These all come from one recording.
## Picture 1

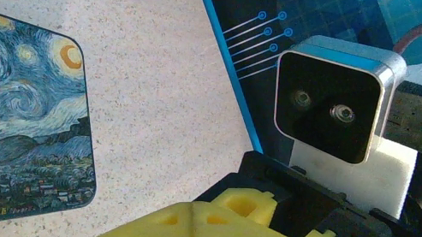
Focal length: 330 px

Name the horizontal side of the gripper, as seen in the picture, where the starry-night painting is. Left.
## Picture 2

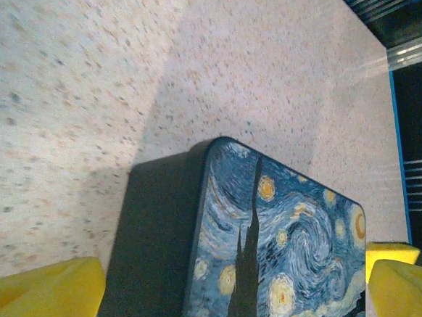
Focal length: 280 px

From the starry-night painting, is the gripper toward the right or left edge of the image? Left.
